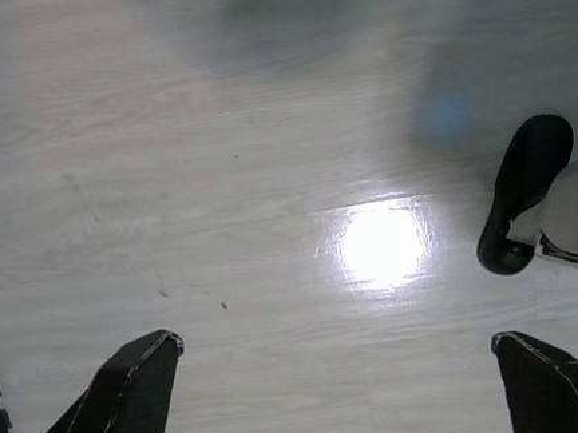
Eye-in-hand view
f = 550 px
How distant is the spot at pixel (539, 215) from the floor seen at (266, 138)? In centimeters, please. Roughly is fine. Return JSON. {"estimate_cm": 29}
Figure out the depth difference between the spot at pixel (328, 306) and the closer spot at pixel (539, 215)
In centimeters, please. Roughly is fine. Return JSON. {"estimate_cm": 12}
i need the depth for the floor seen at (266, 138)
In centimeters, please. Roughly is fine. Return JSON. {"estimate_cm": 60}
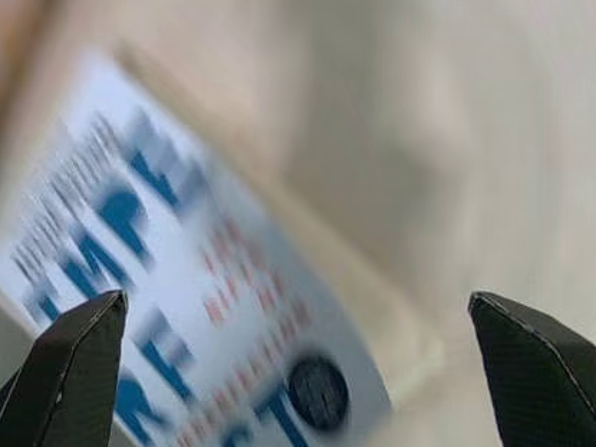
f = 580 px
How distant is the spot at pixel (509, 247) from the book seen at (180, 341)? In centimeters, please. Roughly is fine. Return JSON. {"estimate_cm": 13}
i need the depth for the book seen at (180, 341)
In centimeters, please. Roughly is fine. Return JSON. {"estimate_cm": 24}
